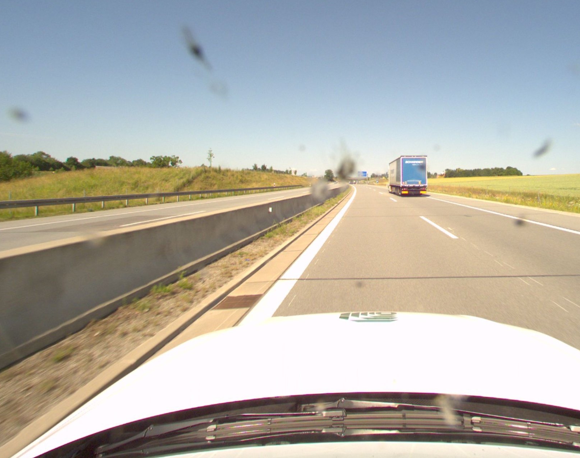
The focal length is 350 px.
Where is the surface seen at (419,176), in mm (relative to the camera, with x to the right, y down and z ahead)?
(12026, -4681, 30422)

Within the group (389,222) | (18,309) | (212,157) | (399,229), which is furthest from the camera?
(212,157)

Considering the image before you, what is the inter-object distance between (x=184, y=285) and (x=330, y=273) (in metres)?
2.18

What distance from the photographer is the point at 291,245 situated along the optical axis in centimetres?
908

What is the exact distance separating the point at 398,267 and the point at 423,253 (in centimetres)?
131

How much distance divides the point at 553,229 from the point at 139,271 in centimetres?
1044

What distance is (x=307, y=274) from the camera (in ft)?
19.6

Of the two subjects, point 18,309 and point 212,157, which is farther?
point 212,157

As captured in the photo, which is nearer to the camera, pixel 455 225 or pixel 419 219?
pixel 455 225

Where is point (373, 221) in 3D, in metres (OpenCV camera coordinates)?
(3.22, -0.26, 13.06)

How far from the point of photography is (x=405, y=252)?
23.7 ft

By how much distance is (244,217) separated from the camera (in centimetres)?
933

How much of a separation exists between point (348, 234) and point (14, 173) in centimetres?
6680

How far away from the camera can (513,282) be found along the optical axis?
474cm

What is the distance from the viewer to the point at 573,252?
244 inches

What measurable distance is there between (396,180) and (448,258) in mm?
31152

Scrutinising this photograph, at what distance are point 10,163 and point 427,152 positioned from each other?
6037cm

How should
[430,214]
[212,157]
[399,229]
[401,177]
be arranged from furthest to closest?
[212,157] → [401,177] → [430,214] → [399,229]

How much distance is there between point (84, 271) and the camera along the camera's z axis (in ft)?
14.7

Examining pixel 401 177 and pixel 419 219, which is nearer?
pixel 419 219

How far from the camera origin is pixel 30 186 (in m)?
42.0

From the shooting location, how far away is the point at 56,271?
4.16 meters

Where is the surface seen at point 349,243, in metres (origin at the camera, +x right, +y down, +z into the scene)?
(1.52, 0.36, 8.62)
